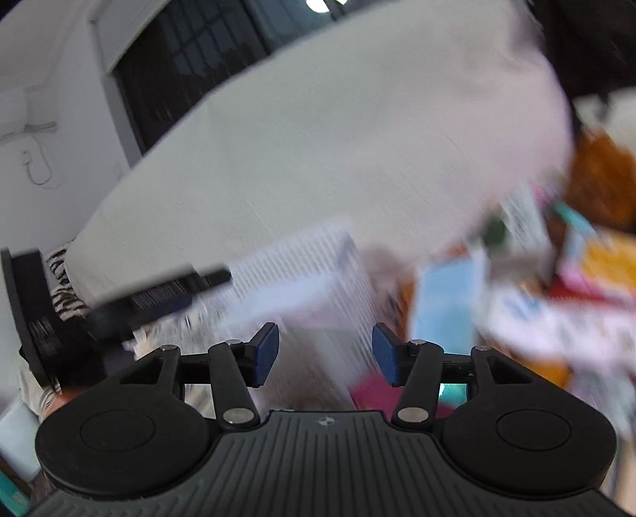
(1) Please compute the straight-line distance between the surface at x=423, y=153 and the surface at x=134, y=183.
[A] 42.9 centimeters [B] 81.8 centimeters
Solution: [B]
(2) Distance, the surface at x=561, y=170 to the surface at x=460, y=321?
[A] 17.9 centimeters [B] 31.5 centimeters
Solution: [B]
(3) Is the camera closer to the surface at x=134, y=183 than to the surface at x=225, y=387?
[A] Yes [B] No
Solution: [B]
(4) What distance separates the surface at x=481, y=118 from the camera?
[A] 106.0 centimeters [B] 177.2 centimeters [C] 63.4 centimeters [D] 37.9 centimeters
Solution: [D]
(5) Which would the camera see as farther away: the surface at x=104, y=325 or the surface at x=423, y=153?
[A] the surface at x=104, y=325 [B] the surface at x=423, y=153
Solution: [B]
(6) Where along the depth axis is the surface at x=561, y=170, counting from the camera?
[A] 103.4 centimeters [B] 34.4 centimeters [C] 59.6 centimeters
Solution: [B]
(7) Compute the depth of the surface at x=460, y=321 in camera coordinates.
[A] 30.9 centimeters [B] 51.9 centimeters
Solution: [A]
